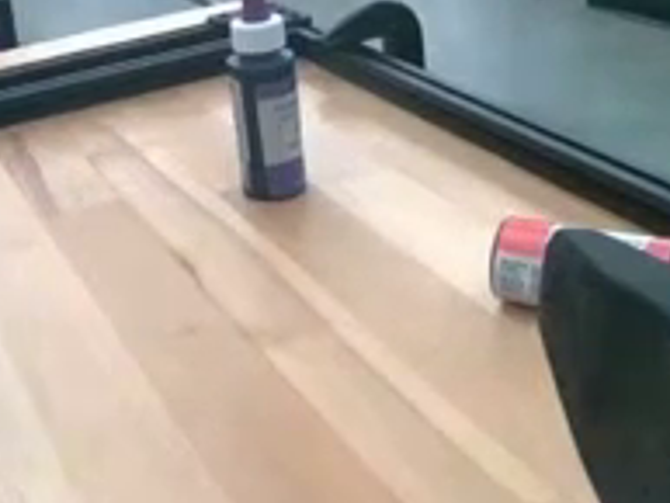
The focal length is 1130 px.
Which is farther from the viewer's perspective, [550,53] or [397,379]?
[550,53]

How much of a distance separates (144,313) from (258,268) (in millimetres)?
61

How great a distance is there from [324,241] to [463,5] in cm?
319.2

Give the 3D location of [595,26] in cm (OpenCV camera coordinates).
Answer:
(73.0, -65.4, 336.5)

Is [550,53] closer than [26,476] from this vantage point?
No

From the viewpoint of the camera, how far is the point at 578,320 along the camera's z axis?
0.356 ft

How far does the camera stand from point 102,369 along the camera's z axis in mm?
467

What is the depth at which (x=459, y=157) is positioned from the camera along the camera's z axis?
63.7cm

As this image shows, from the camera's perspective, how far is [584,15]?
3.471 meters

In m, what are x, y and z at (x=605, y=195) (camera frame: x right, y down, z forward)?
(0.126, -0.029, 0.574)

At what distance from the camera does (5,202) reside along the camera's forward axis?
0.626m

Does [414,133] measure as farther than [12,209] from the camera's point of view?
Yes

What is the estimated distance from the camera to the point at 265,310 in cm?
50.4

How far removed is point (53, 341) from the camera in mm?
488

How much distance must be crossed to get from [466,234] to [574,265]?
451mm

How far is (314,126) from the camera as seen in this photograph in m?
0.697

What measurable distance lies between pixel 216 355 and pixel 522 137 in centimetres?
23.9

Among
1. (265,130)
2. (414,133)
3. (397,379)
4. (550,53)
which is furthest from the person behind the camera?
(550,53)

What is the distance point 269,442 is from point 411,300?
11.1 centimetres

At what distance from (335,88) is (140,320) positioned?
1.005ft

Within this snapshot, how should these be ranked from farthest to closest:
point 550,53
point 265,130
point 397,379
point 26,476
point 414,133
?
1. point 550,53
2. point 414,133
3. point 265,130
4. point 397,379
5. point 26,476

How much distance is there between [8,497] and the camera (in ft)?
1.303

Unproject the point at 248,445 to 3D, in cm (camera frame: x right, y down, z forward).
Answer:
(-3.3, 7.0, 41.9)
